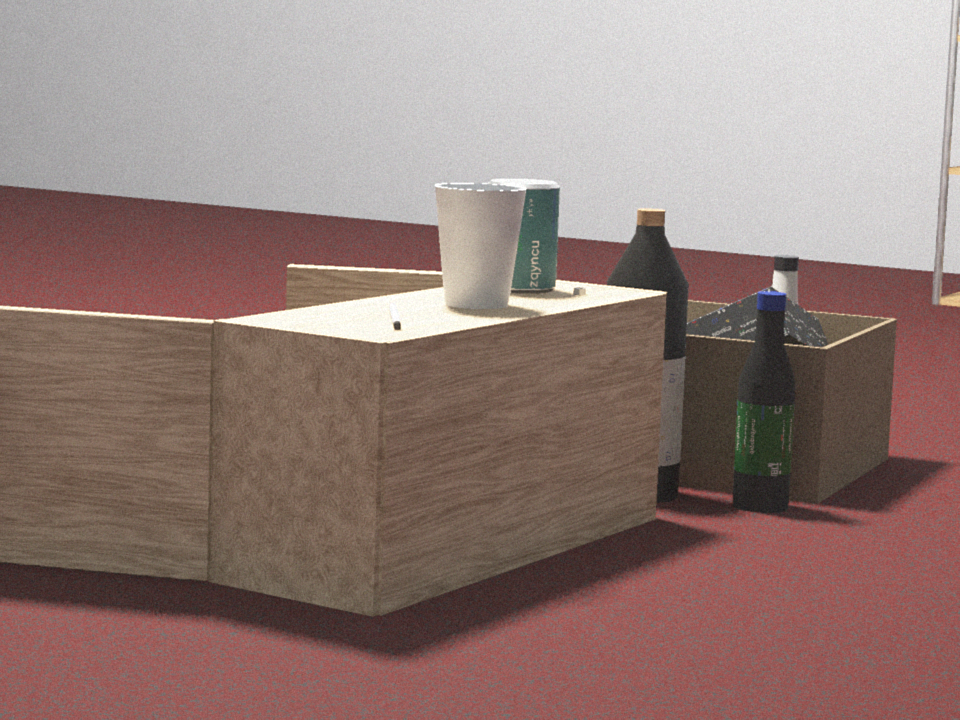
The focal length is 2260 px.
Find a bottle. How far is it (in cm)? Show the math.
Position in the image: (765, 415)
Edge pixels: (759, 512), (772, 291)
Span in the image = √((772 - 759)² + (512 - 291)²) = 221 px
Actual span ≈ 23.4 cm
Depth = focal length × actual span / span in the image = 2260 × 23.4 / 221 = 239.3 cm
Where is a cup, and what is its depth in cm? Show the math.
Position in the image: (478, 242)
Edge pixels: (440, 246), (516, 246)
Span in the image = 516 - 440 = 76 px
Actual span ≈ 7.2 cm
Depth = focal length × actual span / span in the image = 2260 × 7.2 / 76 = 214.1 cm
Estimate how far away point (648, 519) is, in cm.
232.9
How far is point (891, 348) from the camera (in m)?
2.680
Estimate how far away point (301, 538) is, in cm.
196.1
